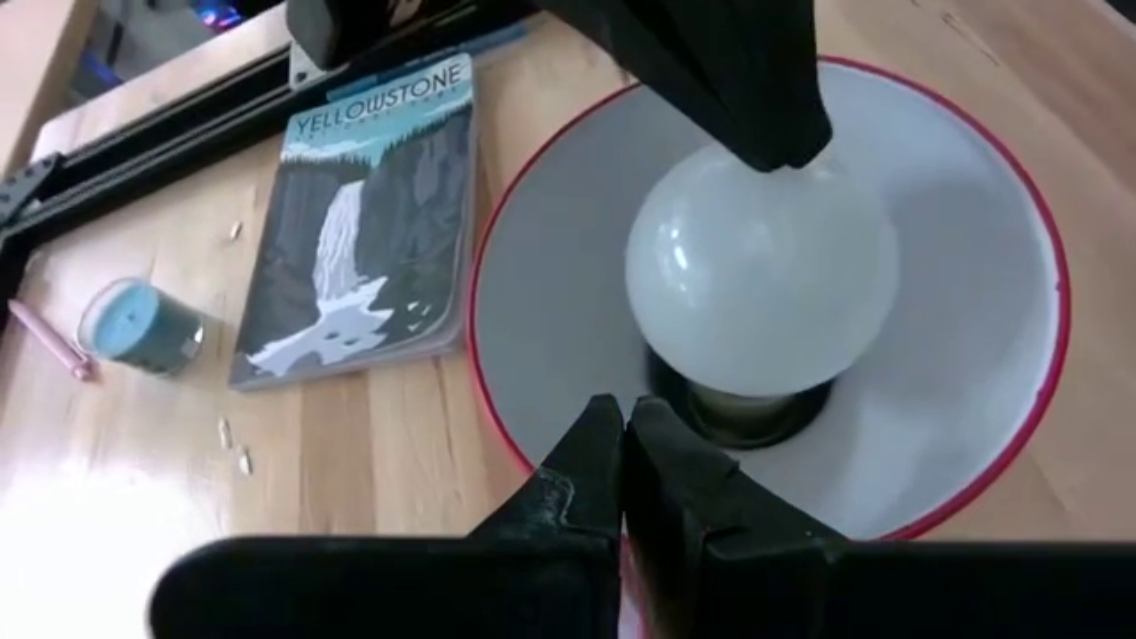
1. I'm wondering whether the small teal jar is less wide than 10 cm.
Yep
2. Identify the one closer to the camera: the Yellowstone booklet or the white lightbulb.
white lightbulb
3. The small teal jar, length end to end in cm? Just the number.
6.6
